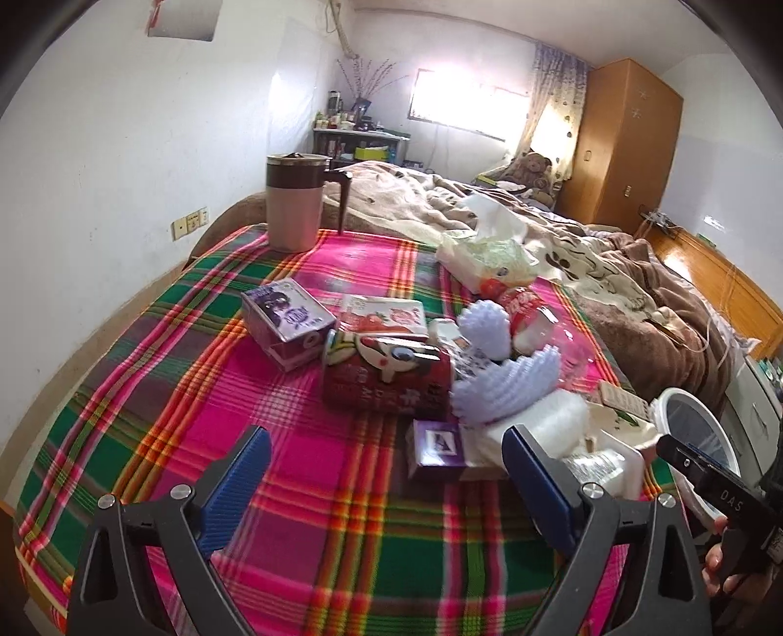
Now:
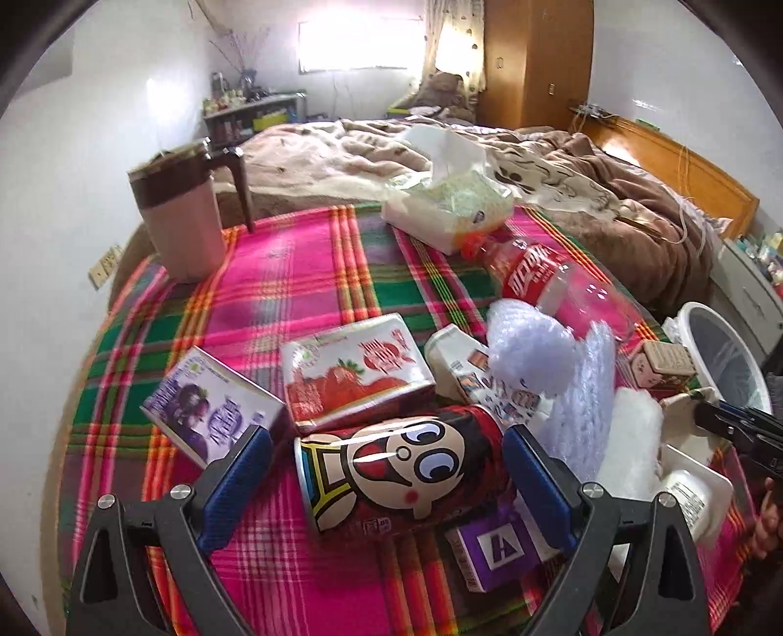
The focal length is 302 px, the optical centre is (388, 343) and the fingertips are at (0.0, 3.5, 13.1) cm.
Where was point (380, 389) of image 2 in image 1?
[395, 330]
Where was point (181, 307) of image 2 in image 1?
[274, 263]
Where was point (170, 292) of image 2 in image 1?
[266, 252]
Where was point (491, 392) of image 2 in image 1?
[460, 358]
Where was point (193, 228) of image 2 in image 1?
[300, 216]
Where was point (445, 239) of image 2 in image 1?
[473, 281]
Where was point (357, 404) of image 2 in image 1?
[378, 332]
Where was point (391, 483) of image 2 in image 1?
[375, 351]
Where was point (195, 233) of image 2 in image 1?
[300, 220]
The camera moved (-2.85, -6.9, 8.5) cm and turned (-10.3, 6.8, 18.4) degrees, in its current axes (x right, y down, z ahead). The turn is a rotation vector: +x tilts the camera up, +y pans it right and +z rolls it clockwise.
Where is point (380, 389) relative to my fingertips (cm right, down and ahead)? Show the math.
In image 1: (395, 330)
Lens distortion: small
Without the rotation = (395, 330) rotated by (10.3, -6.8, -18.4) degrees = (346, 279)
Disparity in y = 279 − 389 = -110 px
Pixels from centre = 279 − 343 = -64 px
Depth = (focal length × move down − pixels from centre × move ahead) / disparity = (302 × (-6.9) − (-64) × 8.5) / (-110) = (-2083.8 − (-544)) / (-110) = -1539.8 / (-110) = 14.0 cm
Right of the camera = (x − centre x) × depth / focal length = (380 − 388) × 14.0 / 302 = -0.4 cm
Down from the camera = (y − centre y) × depth / focal length = (389 − 343) × 14.0 / 302 = 2.1 cm
Offset = (right, down, depth) − fingertips = (-0.4, 2.1, 14.0) − (0.0, 3.5, 13.1) = (-0.4, -1.4, 0.9) cm
If I closed now, would that point be between the fingertips? maybe
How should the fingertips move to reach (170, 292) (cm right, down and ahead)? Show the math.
In image 1: (266, 252)
Lens distortion: too large to triangulate
Estimated depth ≈ 24.1 cm
Right of the camera ≈ -21.8 cm
Down from the camera ≈ -5.2 cm
Offset = (right, down, depth) − fingertips = (-21.8, -5.2, 24.1) − (0.0, 3.5, 13.1) = (-21.8, -8.7, 11.0) cm
If I closed now, would that point be between the fingertips? no
